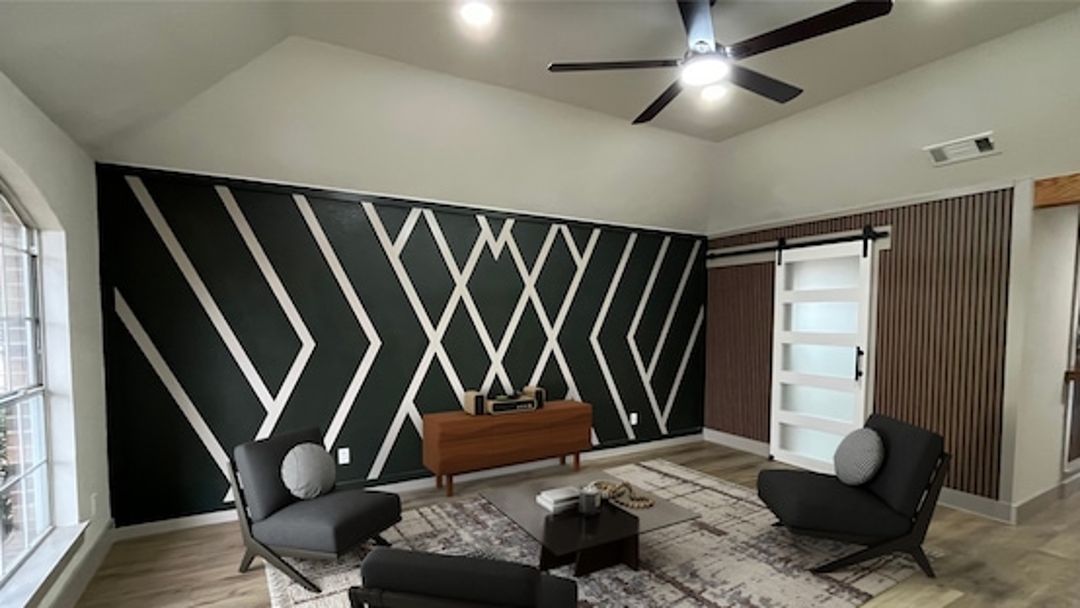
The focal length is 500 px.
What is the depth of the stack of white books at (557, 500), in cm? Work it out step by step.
Edge pixels: (535, 501), (580, 494)
True size ≈ 27.4 cm
Size in pixels = sqrt((580 - 535)^2 + (501 - 494)^2) = 46 px
Distance from the camera = focal length * true size / size in pixels = 500 * 27.4 / 46 = 297.8 cm
